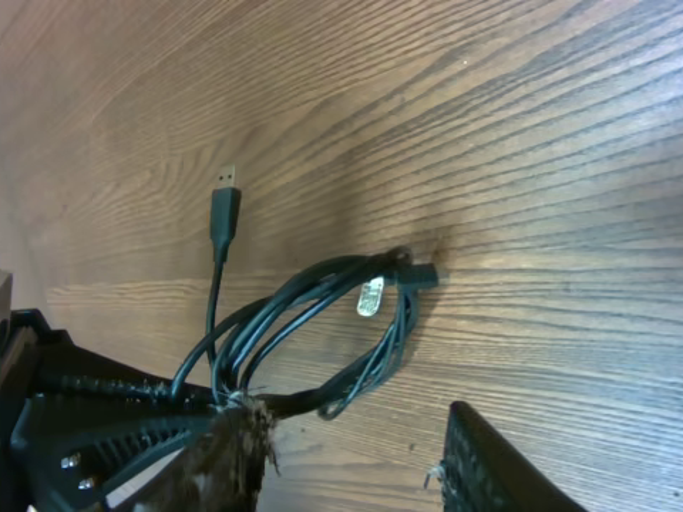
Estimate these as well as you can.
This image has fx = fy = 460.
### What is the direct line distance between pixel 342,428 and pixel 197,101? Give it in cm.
It comes to 31.6cm.

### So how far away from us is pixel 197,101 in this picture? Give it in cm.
About 41.8cm from the camera.

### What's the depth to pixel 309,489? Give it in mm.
Looks like 449mm.

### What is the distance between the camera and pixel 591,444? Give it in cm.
25.7cm.

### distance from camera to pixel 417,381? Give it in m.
The depth is 0.330m.

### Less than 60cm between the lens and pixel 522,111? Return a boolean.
True

